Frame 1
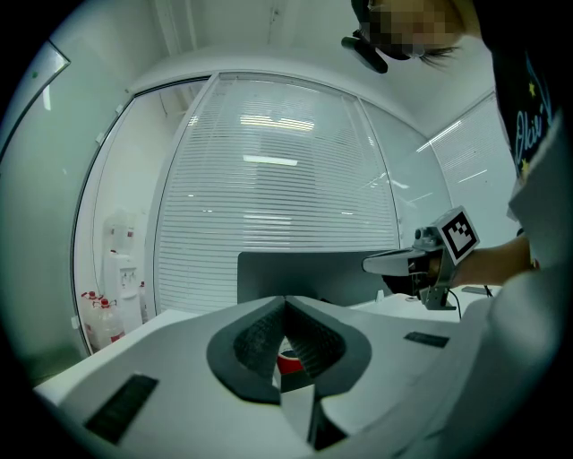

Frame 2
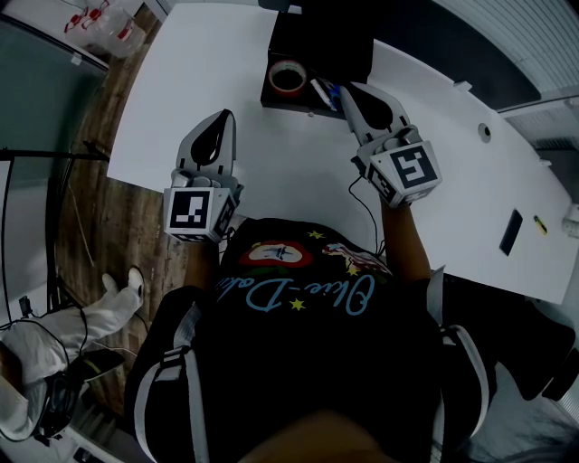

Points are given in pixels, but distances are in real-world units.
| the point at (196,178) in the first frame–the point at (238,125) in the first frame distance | 14.4 in |
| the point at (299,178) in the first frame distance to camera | 23.7 in |
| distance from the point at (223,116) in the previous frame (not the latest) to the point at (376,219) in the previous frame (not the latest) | 40.1 in |
